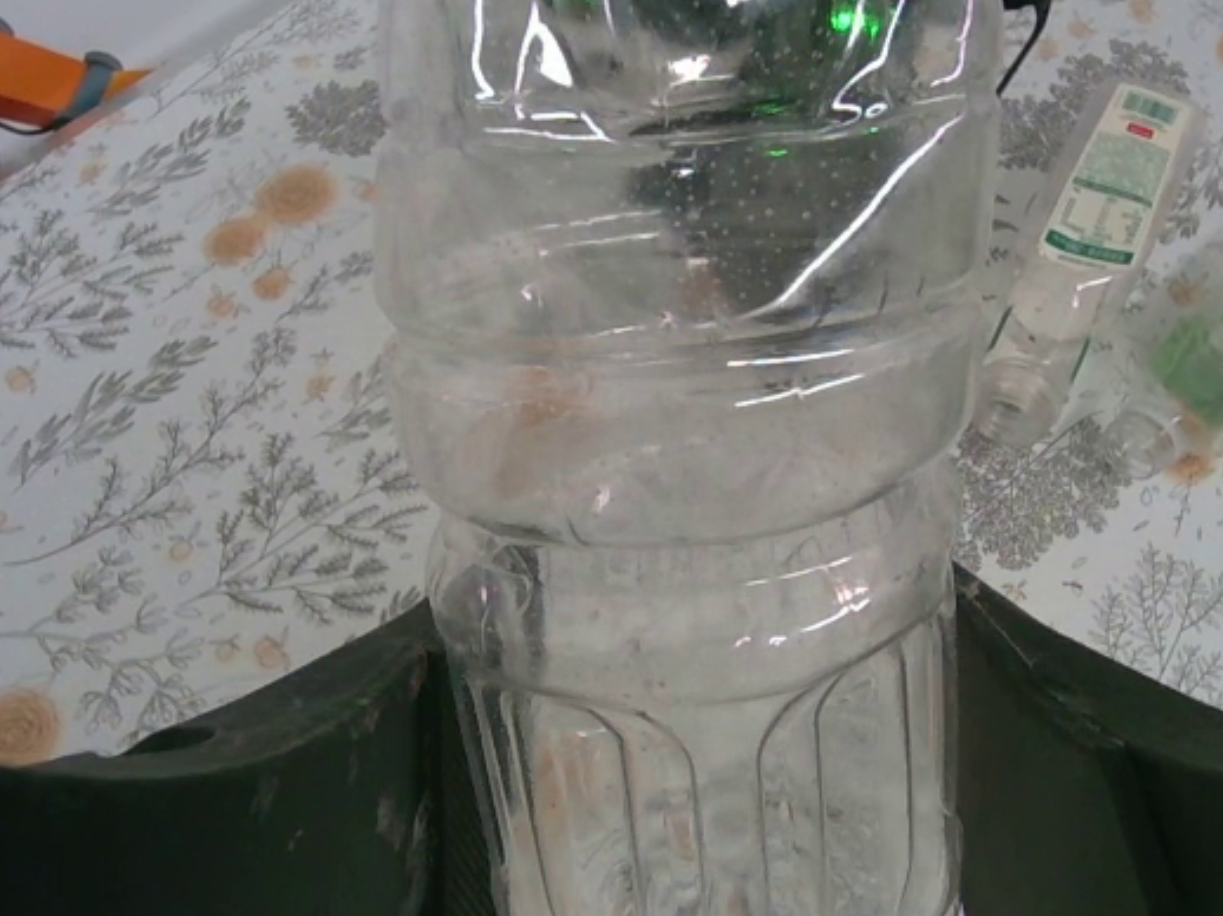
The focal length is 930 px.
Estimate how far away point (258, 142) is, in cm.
52.0
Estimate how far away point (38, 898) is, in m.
0.049
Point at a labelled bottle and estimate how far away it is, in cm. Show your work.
Position in the image: (1096, 218)
Edge pixels: (993, 437), (1157, 91)
Size in the image = √((1157 − 993)² + (437 − 91)²) = 383 px
True size ≈ 19.3 cm
Distance from the camera = focal length × true size ÷ size in the image = 930 × 19.3 ÷ 383 = 46.9 cm
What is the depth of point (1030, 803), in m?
0.089
